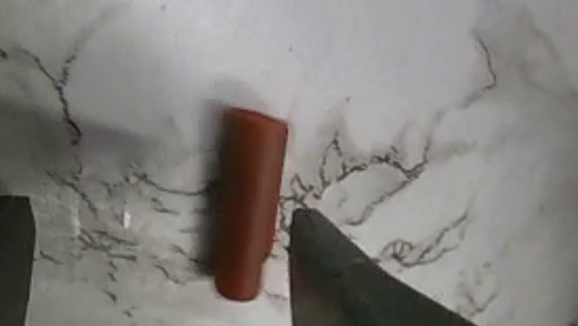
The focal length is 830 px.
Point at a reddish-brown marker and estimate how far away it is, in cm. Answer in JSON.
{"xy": [253, 135], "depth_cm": 17.0}
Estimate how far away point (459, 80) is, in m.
0.196
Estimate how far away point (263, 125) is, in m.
0.170
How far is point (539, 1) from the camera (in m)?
0.200
